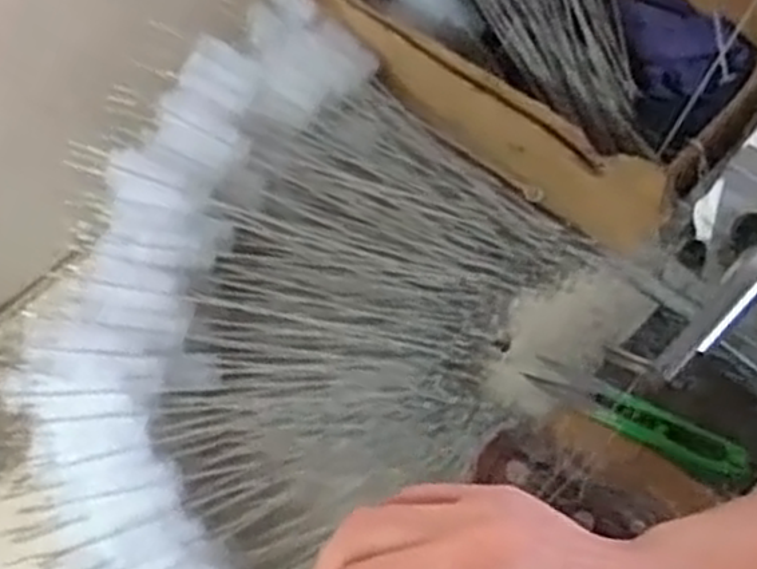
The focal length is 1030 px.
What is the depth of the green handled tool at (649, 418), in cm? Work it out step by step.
Edge pixels: (527, 370), (748, 481)
Real span across the line of sight: about 12.3 cm
Apparent span = sqrt((748 - 527)^2 + (481 - 370)^2) = 247 px
Distance from the camera = focal length * real span / apparent span = 1030 * 12.3 / 247 = 51.3 cm
